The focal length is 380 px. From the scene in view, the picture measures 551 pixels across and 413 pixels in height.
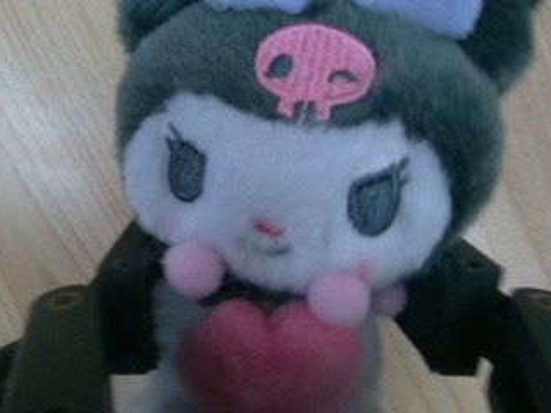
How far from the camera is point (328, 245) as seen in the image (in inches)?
2.66

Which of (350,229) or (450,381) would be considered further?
(450,381)

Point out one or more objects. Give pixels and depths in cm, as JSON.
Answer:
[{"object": "plush toy", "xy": [295, 207], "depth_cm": 6.5}]

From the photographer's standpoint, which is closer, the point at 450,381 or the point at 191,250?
the point at 191,250

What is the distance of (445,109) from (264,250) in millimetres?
38

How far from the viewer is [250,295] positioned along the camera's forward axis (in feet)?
0.23

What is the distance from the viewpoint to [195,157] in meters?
0.07

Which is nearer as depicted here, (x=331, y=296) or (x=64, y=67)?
(x=331, y=296)

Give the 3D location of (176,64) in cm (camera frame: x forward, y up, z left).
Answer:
(6.3, 2.4, 1.7)

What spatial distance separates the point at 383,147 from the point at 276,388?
0.146 ft

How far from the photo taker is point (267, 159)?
6.3 cm

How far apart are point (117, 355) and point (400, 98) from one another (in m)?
0.07

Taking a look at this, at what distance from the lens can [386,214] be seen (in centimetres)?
6.7

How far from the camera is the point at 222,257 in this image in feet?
0.23

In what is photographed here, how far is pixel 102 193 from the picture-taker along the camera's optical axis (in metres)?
0.11

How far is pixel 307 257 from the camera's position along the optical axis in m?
0.07

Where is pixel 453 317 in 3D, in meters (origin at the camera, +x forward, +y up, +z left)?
(0.072, -0.021, -0.033)

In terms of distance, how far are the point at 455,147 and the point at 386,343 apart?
0.235 ft
